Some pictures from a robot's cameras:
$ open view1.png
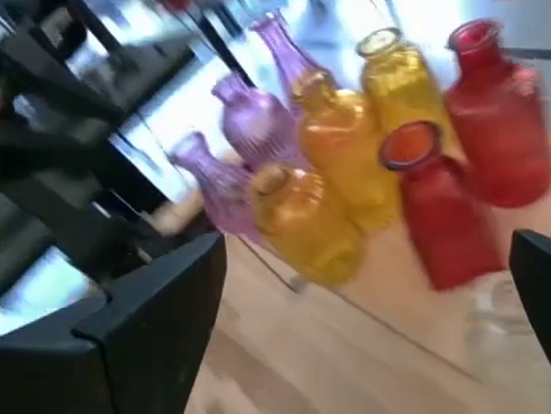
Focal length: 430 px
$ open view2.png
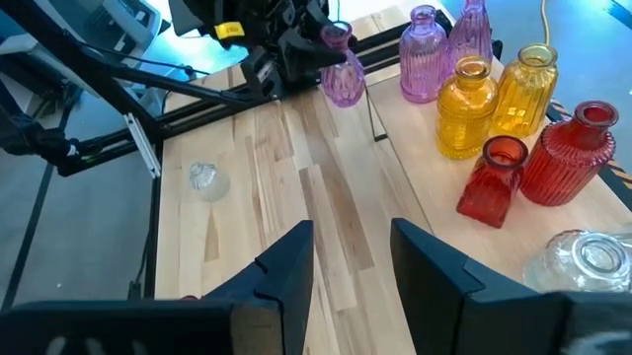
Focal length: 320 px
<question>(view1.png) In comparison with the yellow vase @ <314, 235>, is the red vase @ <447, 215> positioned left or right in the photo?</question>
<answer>right</answer>
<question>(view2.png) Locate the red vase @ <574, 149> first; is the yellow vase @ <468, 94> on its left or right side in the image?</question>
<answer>left</answer>
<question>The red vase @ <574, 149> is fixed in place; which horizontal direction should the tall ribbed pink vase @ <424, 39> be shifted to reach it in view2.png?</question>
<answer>right</answer>
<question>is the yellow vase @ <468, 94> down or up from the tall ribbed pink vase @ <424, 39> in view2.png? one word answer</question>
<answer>down</answer>
